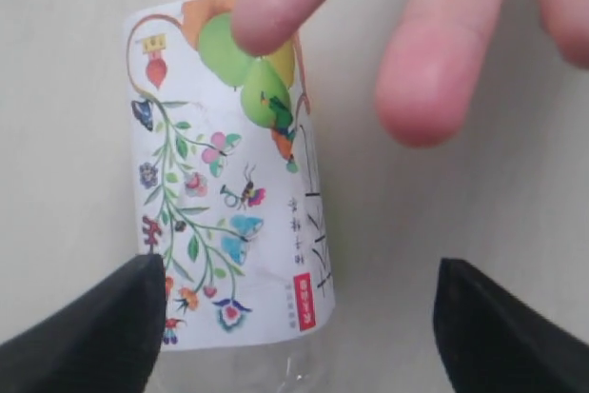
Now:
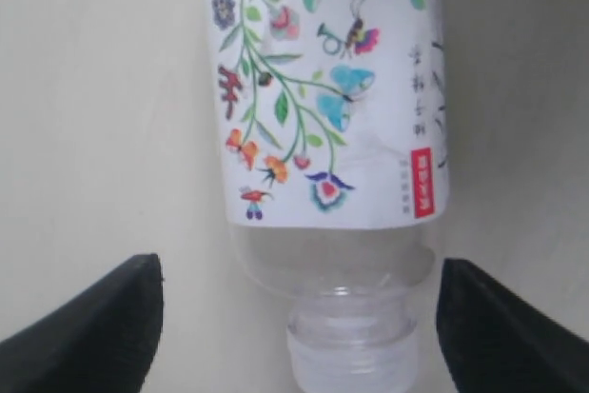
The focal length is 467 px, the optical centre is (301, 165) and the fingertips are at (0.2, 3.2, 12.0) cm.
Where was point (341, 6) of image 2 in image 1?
[237, 173]
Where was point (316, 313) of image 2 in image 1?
out of view
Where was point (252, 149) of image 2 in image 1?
[169, 283]
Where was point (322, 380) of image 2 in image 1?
out of view
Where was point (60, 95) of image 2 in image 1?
out of view
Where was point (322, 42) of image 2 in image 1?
[224, 198]
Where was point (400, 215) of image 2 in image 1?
[288, 330]
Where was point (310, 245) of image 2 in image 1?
[218, 364]
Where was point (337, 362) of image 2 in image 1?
out of view
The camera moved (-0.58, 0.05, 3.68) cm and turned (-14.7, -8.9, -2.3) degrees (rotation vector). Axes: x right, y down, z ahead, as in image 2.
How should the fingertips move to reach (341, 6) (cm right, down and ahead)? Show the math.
In image 1: (237, 173)
Lens distortion: small
Without the rotation = (237, 173) rotated by (14.7, 8.9, 2.3) degrees = (312, 50)
Parallax in y = 50 − 6 = 44 px
Pixels from centre = 50 − 165 = -115 px
Depth = (focal length × move down − pixels from centre × move ahead) ÷ parallax = (467 × 0.05 − (-115) × 3.68) ÷ 44 = (23.35 − (-423.2)) ÷ 44 = 446.55 ÷ 44 = 10.1 cm
Right of the camera = (x − centre x) × depth ÷ focal length = (341 − 301) × 10.1 ÷ 467 = 0.9 cm
Down from the camera = (y − centre y) × depth ÷ focal length = (6 − 165) × 10.1 ÷ 467 = -3.4 cm
From the fingertips = (right, down, depth) − fingertips = (0.9, -3.4, 10.1) − (0.2, 3.2, 12.0) = (0.7, -6.6, -1.9) cm
If I closed now, would that point be between the fingertips? no
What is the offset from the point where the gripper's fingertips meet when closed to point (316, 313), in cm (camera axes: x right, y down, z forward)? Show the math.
In image 1: out of view, so can't triangulate
Estimated depth ≈ 13.6 cm
Right of the camera = (x − centre x) × depth ÷ focal length = (316 − 301) × 13.6 ÷ 467 = 0.4 cm
Down from the camera = (y − centre y) × depth ÷ focal length = (313 − 165) × 13.6 ÷ 467 = 4.3 cm
From the fingertips = (right, down, depth) − fingertips = (0.4, 4.3, 13.6) − (0.2, 3.2, 12.0) = (0.2, 1.1, 1.6) cm
If I closed now, would that point be between the fingertips? maybe
